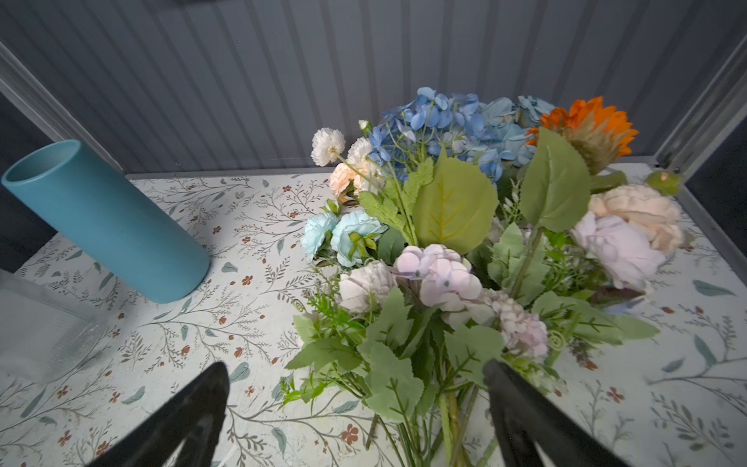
The physical width of the big green leaf at column 556, row 185 comes out to six centimetres.
From the look of it, the big green leaf at column 556, row 185 is twenty-five centimetres from the camera.
The direct distance between the big green leaf at column 556, row 185 and the peach rose stem at column 473, row 394 works out to twenty centimetres.
